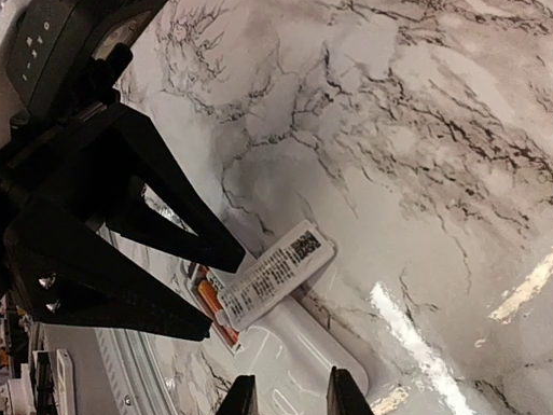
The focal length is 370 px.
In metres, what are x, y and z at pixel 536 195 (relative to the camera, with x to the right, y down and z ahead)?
(0.083, -0.003, 0.098)

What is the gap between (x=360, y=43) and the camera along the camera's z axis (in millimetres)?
155

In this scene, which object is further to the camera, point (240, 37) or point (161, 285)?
point (240, 37)

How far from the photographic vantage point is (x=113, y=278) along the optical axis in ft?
0.369

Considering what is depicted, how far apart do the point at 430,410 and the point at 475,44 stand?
0.136 metres

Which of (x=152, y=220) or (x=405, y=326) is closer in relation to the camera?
(x=405, y=326)

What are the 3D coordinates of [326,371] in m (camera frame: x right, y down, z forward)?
(0.019, 0.063, 0.132)

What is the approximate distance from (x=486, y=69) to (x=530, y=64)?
17 millimetres

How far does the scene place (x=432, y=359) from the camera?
0.118 m

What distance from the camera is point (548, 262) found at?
9.3cm

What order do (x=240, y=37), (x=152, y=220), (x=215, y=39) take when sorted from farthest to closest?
(x=215, y=39), (x=240, y=37), (x=152, y=220)

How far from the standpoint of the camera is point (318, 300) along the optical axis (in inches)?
6.29

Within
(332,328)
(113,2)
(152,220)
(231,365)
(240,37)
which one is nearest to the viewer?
(113,2)

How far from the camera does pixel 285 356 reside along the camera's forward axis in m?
0.143

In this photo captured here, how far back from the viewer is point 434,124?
0.127m

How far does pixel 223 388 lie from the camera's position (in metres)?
0.202

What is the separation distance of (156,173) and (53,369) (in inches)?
27.81

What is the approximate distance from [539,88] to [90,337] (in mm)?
481

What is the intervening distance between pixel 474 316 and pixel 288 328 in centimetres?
7.4

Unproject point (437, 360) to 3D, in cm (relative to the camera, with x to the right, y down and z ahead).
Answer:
(5.7, 5.5, 11.7)

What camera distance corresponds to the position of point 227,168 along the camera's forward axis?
0.716ft

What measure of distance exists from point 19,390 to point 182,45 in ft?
3.255

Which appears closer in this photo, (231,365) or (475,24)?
(475,24)
